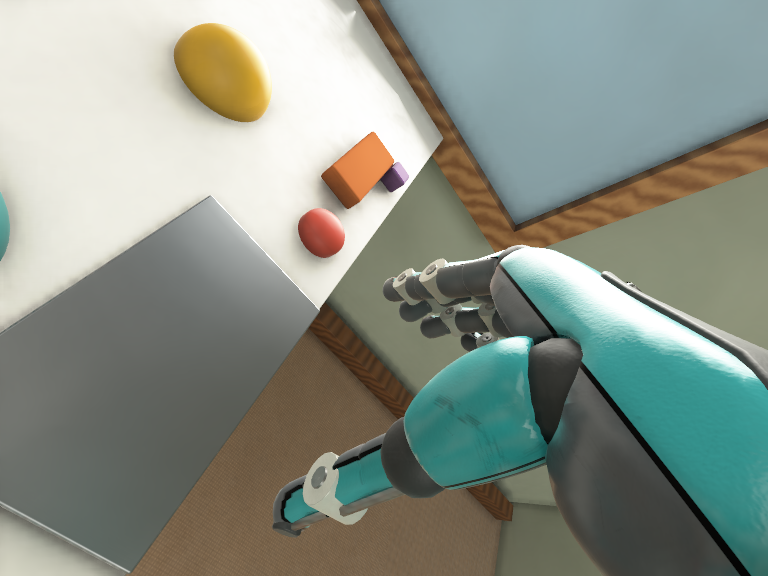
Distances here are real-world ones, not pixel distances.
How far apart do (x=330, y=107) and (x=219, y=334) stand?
0.333 metres

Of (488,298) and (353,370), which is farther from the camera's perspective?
(353,370)

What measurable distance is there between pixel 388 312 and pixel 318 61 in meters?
0.847

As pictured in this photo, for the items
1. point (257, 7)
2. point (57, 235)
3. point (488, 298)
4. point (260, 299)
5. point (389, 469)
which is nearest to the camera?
point (389, 469)

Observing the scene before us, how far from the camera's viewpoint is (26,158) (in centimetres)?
22.8

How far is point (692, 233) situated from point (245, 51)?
853 millimetres

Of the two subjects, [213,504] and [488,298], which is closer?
[488,298]

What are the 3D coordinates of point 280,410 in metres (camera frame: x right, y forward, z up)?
(-0.315, 1.108, -0.373)

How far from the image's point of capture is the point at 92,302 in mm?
226

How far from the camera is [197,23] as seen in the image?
354 mm

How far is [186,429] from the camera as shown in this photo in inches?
9.54

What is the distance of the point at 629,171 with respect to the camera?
0.639 meters

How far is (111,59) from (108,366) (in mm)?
238

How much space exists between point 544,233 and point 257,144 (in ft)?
1.934

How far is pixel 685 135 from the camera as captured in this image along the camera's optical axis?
579 millimetres

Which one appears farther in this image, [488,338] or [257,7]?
[257,7]

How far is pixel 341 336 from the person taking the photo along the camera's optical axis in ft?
4.138

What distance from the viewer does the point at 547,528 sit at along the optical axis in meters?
1.606

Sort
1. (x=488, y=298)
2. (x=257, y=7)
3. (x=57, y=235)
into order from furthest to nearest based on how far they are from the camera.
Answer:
(x=257, y=7) > (x=57, y=235) > (x=488, y=298)

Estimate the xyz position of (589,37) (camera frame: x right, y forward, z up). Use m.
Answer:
(0.309, 0.547, 0.376)

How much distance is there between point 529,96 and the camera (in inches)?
24.53

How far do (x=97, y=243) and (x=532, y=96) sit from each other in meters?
0.655

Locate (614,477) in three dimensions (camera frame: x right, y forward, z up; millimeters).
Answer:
(26, 42, -22)
